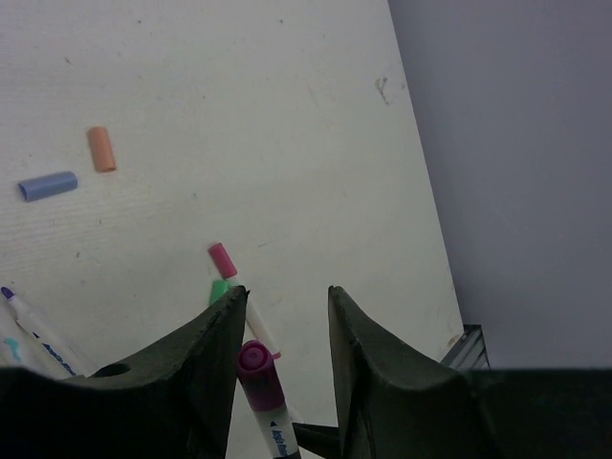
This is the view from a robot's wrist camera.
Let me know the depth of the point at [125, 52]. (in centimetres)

29.2 cm

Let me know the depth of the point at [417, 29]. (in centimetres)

65.7 cm

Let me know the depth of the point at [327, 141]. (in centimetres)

46.1 cm

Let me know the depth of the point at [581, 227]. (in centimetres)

56.7 cm

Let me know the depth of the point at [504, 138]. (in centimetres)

60.7 cm

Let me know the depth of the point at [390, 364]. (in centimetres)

7.7 cm

